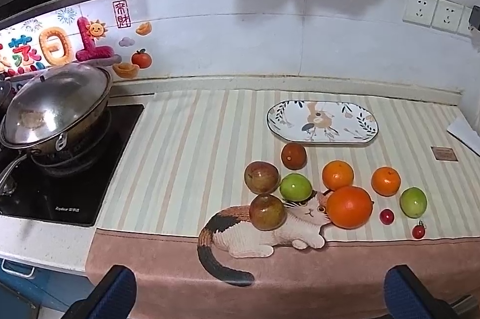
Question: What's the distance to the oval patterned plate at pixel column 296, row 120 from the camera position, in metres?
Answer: Approximately 0.743 m.

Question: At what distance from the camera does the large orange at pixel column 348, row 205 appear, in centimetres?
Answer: Approximately 52.3 cm.

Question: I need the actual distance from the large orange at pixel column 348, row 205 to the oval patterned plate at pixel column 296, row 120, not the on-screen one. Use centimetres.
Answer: Approximately 30.0 cm.

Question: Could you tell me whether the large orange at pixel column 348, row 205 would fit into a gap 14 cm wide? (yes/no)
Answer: Yes.

